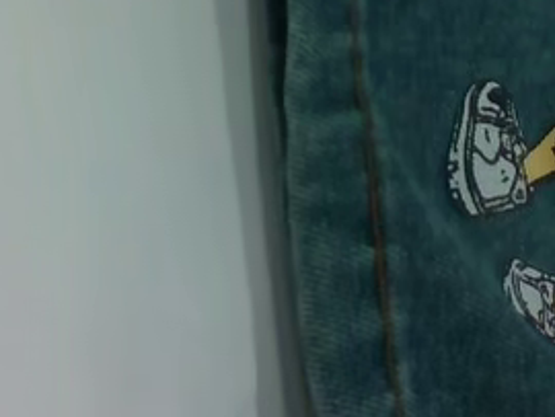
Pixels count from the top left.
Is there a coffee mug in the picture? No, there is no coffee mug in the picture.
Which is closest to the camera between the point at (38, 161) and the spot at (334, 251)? It looks like the point at (38, 161) is nearer.
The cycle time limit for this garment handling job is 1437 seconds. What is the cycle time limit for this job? The cycle time limit is 1437 seconds.
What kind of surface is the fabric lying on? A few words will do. A plain, pale surface
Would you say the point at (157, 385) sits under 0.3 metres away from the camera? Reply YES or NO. YES
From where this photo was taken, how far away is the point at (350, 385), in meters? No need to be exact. Roughly 0.20 metres from the viewpoint.
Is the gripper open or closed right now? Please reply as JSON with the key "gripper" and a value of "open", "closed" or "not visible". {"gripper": "not visible"}
